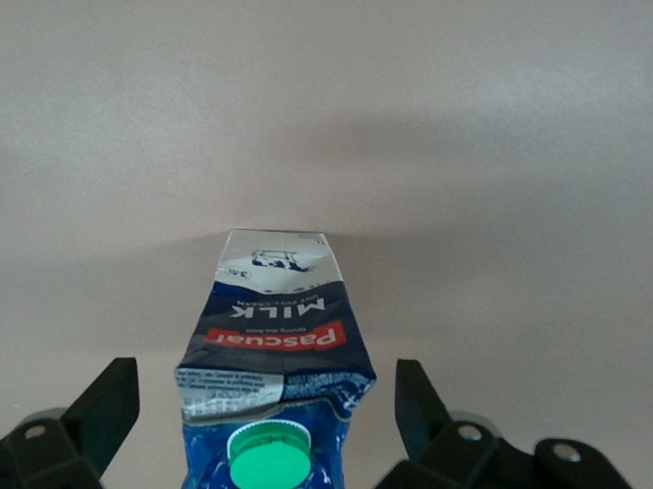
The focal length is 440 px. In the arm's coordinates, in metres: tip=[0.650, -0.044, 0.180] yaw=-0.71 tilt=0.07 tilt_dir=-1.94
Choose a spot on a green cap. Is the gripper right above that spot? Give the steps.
Green cap: pixel (273, 461)
Going straight down, the gripper lands at: (266, 388)
Error right in the picture ≈ 0.002 m
Error up in the picture ≈ -0.021 m
Picture right, in the arm's axes = (cos(yaw), sin(yaw)) = (cos(-0.71), sin(-0.71)) = (0.758, -0.652)
Picture up, in the arm's axes = (-sin(yaw), cos(yaw)) = (0.652, 0.758)
Move = error right * picture right + error up * picture up = 0.002 * (0.758, -0.652) + (-0.021) * (0.652, 0.758) = (-0.012, -0.017) m
Target = tip + move = (0.650, -0.044) + (-0.012, -0.017) = (0.638, -0.061) m
Length of the move = sqrt((-0.012)^2 + (-0.017)^2) = 0.021 m
Lined up (within 0.02 m)? 0.021 >= 0.02, so no
